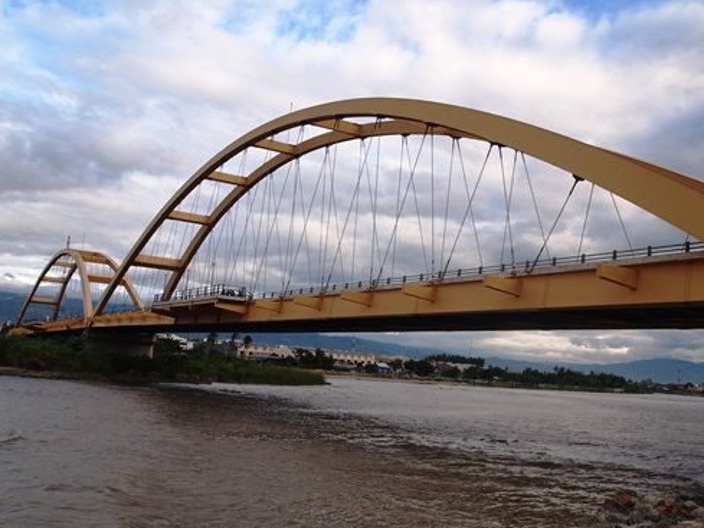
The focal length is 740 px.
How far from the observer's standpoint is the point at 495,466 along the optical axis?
2286cm

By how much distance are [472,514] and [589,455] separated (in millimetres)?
15077

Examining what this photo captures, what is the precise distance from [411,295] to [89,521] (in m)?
18.5

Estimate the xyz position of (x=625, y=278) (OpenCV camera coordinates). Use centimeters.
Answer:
(779, 41, 2076)

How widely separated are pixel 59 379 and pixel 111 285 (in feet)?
38.0

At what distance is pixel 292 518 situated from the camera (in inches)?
543

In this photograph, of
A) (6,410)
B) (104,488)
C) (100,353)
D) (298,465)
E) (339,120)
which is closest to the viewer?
(104,488)

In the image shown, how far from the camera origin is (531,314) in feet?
83.8

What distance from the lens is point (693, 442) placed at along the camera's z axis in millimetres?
37559

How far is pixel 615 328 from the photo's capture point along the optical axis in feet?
91.9

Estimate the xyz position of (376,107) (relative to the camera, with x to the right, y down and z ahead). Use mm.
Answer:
(1133, -7235, 34031)

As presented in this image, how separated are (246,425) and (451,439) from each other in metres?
8.91

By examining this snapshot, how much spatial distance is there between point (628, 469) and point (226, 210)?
4130 centimetres

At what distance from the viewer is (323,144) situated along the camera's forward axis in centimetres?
4462

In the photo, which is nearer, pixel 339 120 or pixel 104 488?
pixel 104 488

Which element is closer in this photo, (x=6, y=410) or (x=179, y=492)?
(x=179, y=492)

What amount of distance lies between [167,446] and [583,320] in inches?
587

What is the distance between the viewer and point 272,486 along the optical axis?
1715 cm

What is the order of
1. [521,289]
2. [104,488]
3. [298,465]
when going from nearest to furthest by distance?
1. [104,488]
2. [298,465]
3. [521,289]

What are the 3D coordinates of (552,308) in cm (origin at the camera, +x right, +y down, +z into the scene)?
(641, 143, 2350)

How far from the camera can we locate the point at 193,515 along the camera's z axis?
44.8ft

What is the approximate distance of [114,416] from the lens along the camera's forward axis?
3246 centimetres

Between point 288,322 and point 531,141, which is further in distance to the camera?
point 288,322
